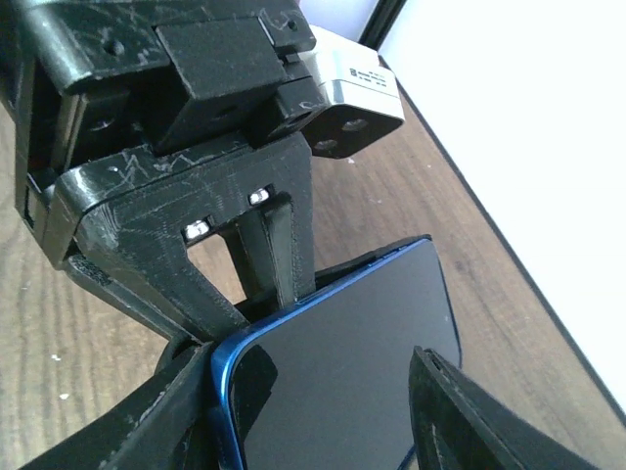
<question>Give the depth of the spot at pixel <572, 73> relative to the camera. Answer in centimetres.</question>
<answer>42.5</answer>
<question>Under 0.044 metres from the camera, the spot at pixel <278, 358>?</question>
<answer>No</answer>
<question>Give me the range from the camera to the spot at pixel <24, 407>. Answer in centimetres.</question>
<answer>23.4</answer>
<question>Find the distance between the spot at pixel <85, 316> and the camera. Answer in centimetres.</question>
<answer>27.2</answer>
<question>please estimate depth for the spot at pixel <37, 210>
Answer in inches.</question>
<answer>4.0</answer>
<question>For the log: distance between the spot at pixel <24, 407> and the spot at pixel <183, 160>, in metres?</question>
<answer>0.240</answer>
